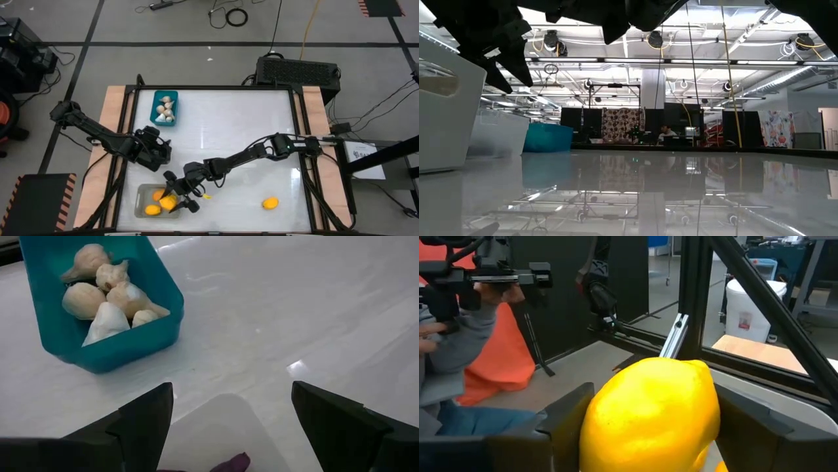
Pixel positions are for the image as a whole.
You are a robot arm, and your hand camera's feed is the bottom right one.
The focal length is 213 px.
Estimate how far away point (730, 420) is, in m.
0.081
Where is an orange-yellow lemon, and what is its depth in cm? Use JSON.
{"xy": [652, 416], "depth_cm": 7.1}
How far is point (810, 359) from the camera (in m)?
0.243
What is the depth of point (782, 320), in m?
0.246
